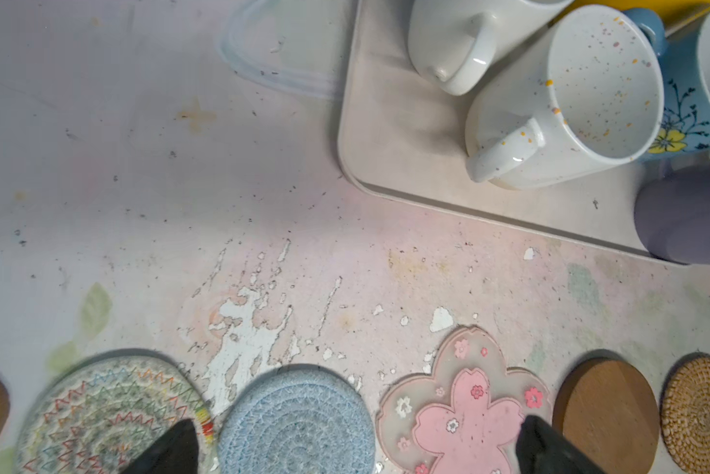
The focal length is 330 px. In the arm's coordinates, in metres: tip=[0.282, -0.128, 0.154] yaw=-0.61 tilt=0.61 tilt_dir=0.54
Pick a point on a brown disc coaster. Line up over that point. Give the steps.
Brown disc coaster: at (700, 411)
Where the gripper would land: (296, 331)
Offset right in the image ~ 0.399 m
Offset up in the image ~ -0.089 m
Image right, in the arm's axes = (cos(yaw), sin(yaw)) = (cos(-0.61), sin(-0.61)) = (0.820, -0.573)
Image up, in the arm's axes = (-sin(yaw), cos(yaw)) = (0.573, 0.820)
Move = offset right * image right + offset up * image up = 0.399 * (0.820, -0.573) + (-0.089) * (0.573, 0.820) = (0.276, -0.302) m
New position = tip + move = (0.282, -0.128) + (0.276, -0.302) = (0.558, -0.430) m
Length of the move = sqrt(0.276**2 + (-0.302)**2) = 0.409 m
Already lined up (within 0.02 m)? 0.409 >= 0.02, so no
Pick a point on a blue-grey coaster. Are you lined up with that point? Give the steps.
Blue-grey coaster: at (298, 433)
Where the gripper would land: (296, 331)
Offset right in the image ~ 0.002 m
Offset up in the image ~ -0.063 m
Image right, in the arm's axes = (cos(yaw), sin(yaw)) = (cos(-0.61), sin(-0.61)) = (0.820, -0.573)
Image up, in the arm's axes = (-sin(yaw), cos(yaw)) = (0.573, 0.820)
Move = offset right * image right + offset up * image up = 0.002 * (0.820, -0.573) + (-0.063) * (0.573, 0.820) = (-0.034, -0.053) m
New position = tip + move = (0.282, -0.128) + (-0.034, -0.053) = (0.248, -0.181) m
Length of the move = sqrt((-0.034)**2 + (-0.053)**2) = 0.063 m
Lined up (within 0.02 m)? 0.063 >= 0.02, so no
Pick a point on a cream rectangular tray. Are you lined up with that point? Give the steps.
Cream rectangular tray: at (402, 123)
Where the gripper would land: (296, 331)
Offset right in the image ~ 0.081 m
Offset up in the image ~ 0.151 m
Image right, in the arm's axes = (cos(yaw), sin(yaw)) = (cos(-0.61), sin(-0.61)) = (0.820, -0.573)
Image up, in the arm's axes = (-sin(yaw), cos(yaw)) = (0.573, 0.820)
Move = offset right * image right + offset up * image up = 0.081 * (0.820, -0.573) + 0.151 * (0.573, 0.820) = (0.153, 0.077) m
New position = tip + move = (0.282, -0.128) + (0.153, 0.077) = (0.435, -0.051) m
Length of the move = sqrt(0.153**2 + 0.077**2) = 0.171 m
Lined up (within 0.02 m)? 0.171 >= 0.02, so no
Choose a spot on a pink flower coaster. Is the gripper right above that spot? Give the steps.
Pink flower coaster: at (451, 417)
Where the gripper would land: (296, 331)
Offset right in the image ~ 0.123 m
Offset up in the image ~ -0.068 m
Image right, in the arm's axes = (cos(yaw), sin(yaw)) = (cos(-0.61), sin(-0.61)) = (0.820, -0.573)
Image up, in the arm's axes = (-sin(yaw), cos(yaw)) = (0.573, 0.820)
Move = offset right * image right + offset up * image up = 0.123 * (0.820, -0.573) + (-0.068) * (0.573, 0.820) = (0.062, -0.126) m
New position = tip + move = (0.282, -0.128) + (0.062, -0.126) = (0.344, -0.254) m
Length of the move = sqrt(0.062**2 + (-0.126)**2) = 0.140 m
Lined up (within 0.02 m)? 0.140 >= 0.02, so no
